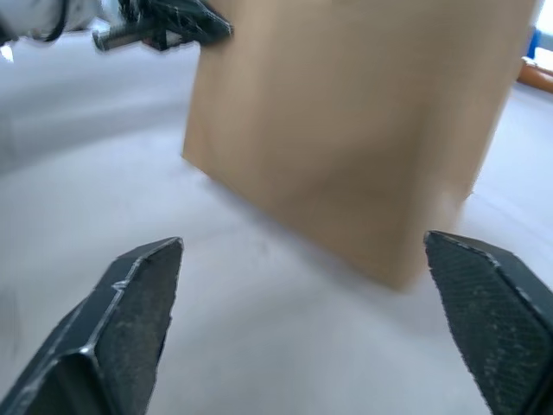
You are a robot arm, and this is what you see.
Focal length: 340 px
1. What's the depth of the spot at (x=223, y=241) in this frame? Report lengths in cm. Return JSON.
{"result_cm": 23.9}
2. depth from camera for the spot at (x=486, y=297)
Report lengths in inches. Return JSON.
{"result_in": 2.8}
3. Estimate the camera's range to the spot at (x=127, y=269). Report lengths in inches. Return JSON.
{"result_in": 2.8}
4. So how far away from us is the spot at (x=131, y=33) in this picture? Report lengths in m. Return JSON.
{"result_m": 0.260}
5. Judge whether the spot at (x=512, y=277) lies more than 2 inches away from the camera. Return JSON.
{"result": true}
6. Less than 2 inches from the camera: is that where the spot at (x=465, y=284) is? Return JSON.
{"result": false}
